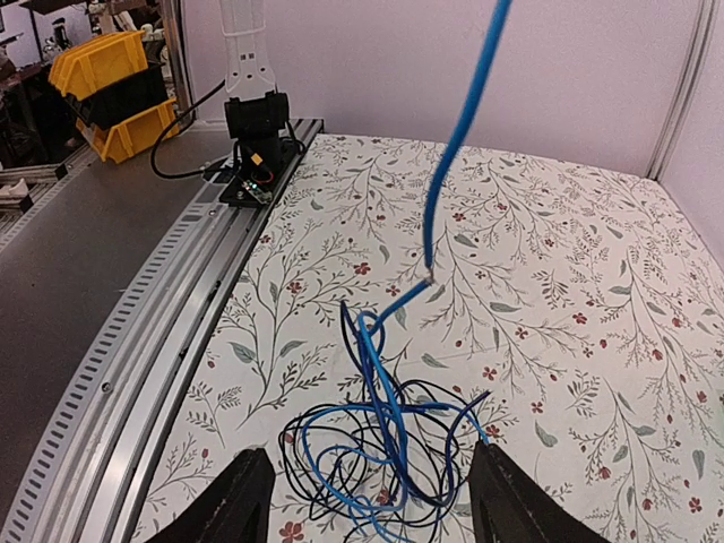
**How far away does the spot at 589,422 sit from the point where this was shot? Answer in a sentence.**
The distance between the camera and the spot at 589,422 comes out to 11.3 inches.

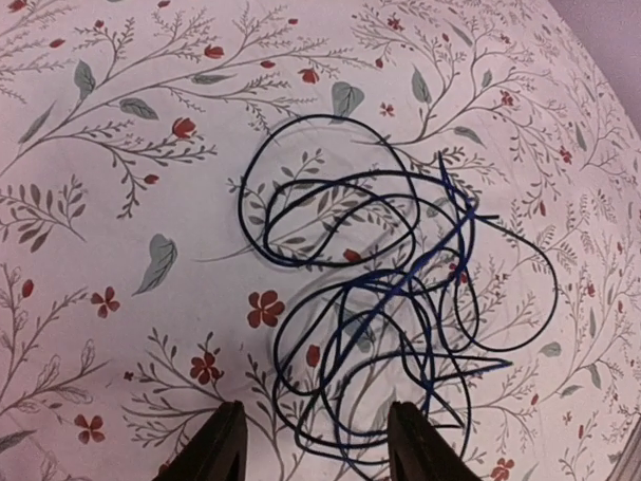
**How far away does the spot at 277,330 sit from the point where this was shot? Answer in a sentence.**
The distance between the camera and the spot at 277,330 comes out to 5.9 inches.

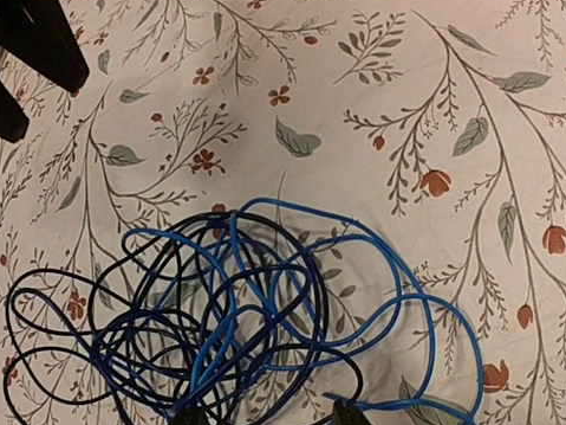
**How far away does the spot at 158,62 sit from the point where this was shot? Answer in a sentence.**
The distance between the camera and the spot at 158,62 comes out to 9.5 inches.

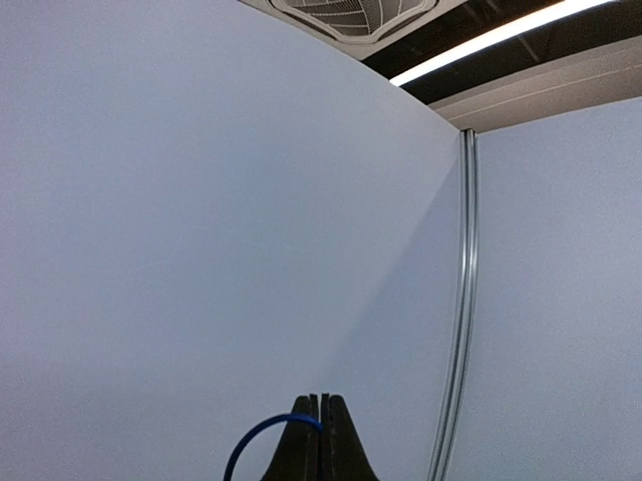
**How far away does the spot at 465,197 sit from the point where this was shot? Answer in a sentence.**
The distance between the camera and the spot at 465,197 comes out to 27.0 inches.

